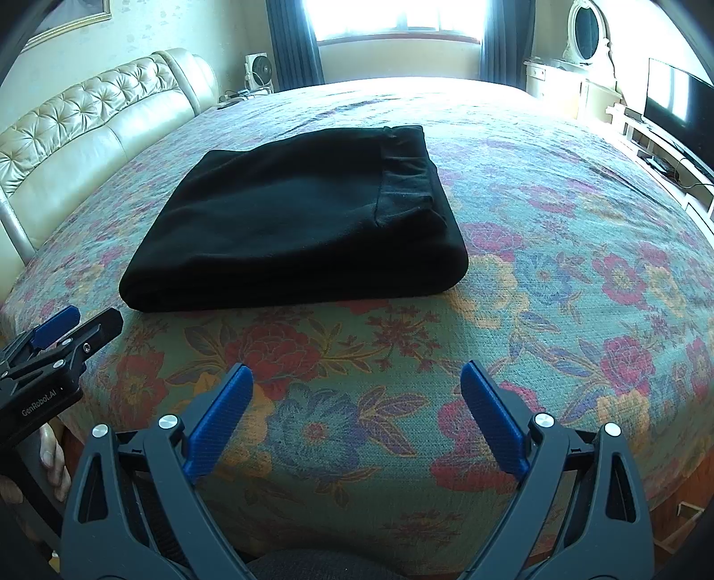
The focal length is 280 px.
(1) Estimate the distance from the camera to the surface at (333, 372). In centimetres, please. Just the number.
Solution: 15.6
(2) How far back from the lens is the surface at (383, 488)? In centimetres, please. Just the number.
Solution: 10.9
(3) Can you tell if the surface at (527, 270) is closer to the camera than the surface at (539, 370)?
Solution: No
